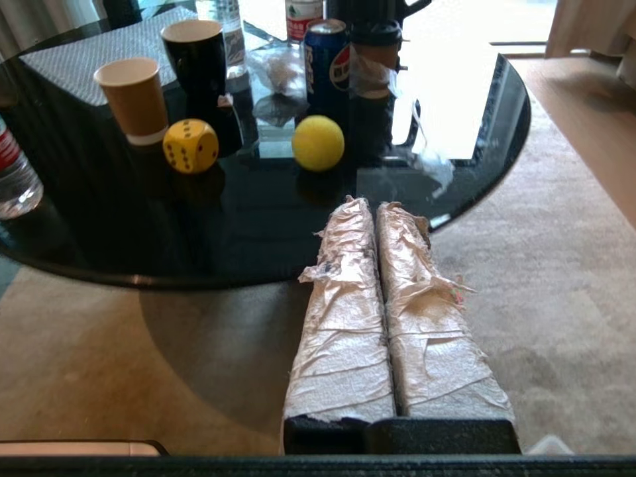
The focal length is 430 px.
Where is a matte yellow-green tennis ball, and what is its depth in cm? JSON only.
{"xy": [317, 143], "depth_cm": 51.4}
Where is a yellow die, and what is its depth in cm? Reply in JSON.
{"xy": [190, 146], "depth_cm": 52.2}
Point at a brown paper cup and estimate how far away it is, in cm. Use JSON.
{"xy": [132, 100], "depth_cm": 55.1}
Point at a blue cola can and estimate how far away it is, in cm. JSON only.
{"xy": [326, 66], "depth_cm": 60.9}
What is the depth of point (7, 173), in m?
0.468
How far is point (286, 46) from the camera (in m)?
0.703
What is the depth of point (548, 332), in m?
0.876
